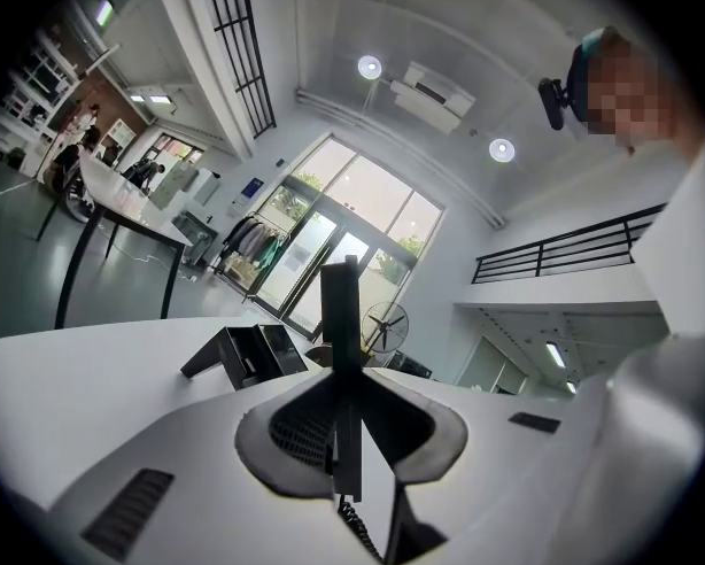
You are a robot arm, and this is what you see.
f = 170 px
How far from the camera would you say the surface at [449, 168] is in metres? Leave out the unit.
3.55
How far is the surface at [323, 176] to the surface at [302, 171] in metres? Leave out the unit.
0.52
Say the depth of the surface at [312, 206]. Use metres. Leave out the unit.
3.49
What's the 3D distance the surface at [495, 193] to the surface at [458, 193] in metres? Leave out the unit.
1.00
I need the actual distance from the surface at [449, 168] to the surface at [455, 146], not the on-screen one. Use metres. Leave out the unit.
0.57
